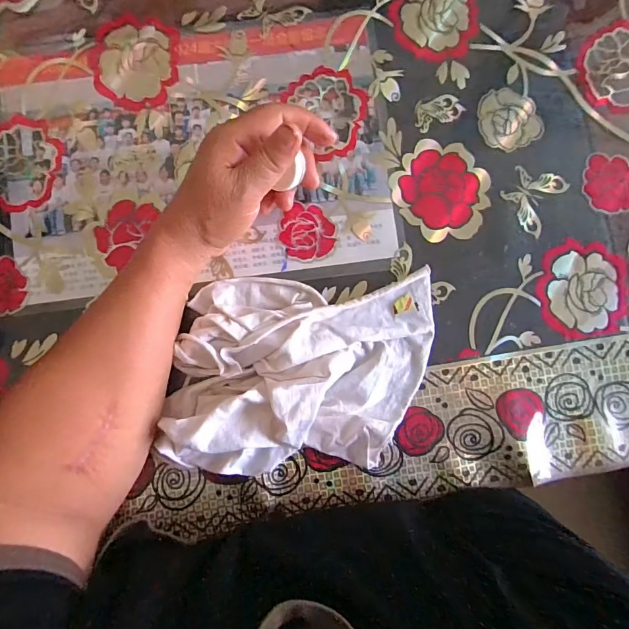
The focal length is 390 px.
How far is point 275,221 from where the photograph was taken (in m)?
0.314

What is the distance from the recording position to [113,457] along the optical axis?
9.56 inches

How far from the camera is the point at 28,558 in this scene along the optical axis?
7.86 inches

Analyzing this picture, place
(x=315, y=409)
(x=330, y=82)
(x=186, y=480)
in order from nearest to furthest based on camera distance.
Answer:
(x=315, y=409) → (x=186, y=480) → (x=330, y=82)

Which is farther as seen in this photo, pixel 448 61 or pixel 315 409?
pixel 448 61

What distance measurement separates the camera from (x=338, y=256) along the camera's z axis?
0.312m

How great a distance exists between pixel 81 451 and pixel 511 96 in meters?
0.408

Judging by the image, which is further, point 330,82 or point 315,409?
point 330,82

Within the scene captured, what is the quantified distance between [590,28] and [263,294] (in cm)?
34.3

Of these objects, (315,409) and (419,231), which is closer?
(315,409)

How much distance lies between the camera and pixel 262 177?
0.243 meters

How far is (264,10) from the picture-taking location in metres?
0.330

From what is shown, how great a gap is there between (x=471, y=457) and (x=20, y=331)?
36.2 centimetres

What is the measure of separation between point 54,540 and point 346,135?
34.5 cm

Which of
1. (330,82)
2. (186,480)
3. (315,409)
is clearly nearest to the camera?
(315,409)

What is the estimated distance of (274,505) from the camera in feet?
0.945

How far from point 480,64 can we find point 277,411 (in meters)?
0.318

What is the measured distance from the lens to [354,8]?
13.08 inches

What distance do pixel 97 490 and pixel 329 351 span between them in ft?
0.571

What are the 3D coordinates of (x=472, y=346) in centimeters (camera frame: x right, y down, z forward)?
(12.2, 2.5, 30.7)

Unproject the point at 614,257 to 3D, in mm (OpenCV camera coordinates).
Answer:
(237, -44, 318)

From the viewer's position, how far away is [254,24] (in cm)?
32.9

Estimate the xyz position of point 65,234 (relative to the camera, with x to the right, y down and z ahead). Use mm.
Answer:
(-198, -63, 308)
